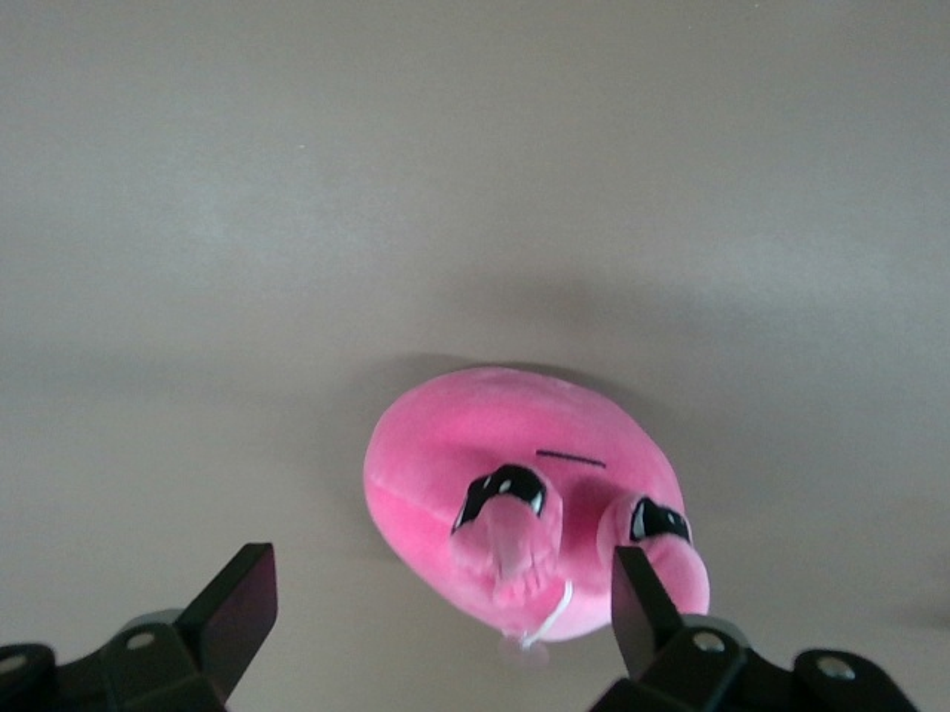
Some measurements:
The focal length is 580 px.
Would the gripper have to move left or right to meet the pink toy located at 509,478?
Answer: right
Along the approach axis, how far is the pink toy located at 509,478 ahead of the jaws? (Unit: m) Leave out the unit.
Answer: 0.081
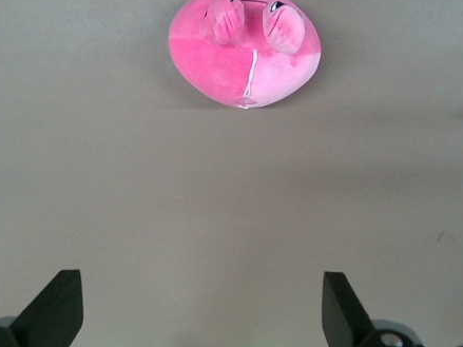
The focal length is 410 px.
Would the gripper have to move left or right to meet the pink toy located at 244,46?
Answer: right
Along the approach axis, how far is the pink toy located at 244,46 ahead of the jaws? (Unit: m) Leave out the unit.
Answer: 0.294
